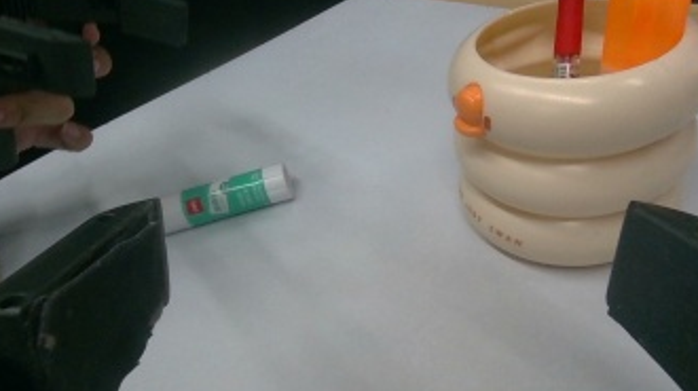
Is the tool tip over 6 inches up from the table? no
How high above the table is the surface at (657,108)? about 3.4 inches
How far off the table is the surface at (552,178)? about 2.4 inches
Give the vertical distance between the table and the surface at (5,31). about 6.3 inches
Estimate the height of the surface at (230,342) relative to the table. about 0.0 inches
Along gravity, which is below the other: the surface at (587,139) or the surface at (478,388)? the surface at (478,388)
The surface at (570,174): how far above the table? about 2.4 inches
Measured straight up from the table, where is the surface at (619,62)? about 3.4 inches
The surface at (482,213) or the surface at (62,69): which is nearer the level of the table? the surface at (482,213)
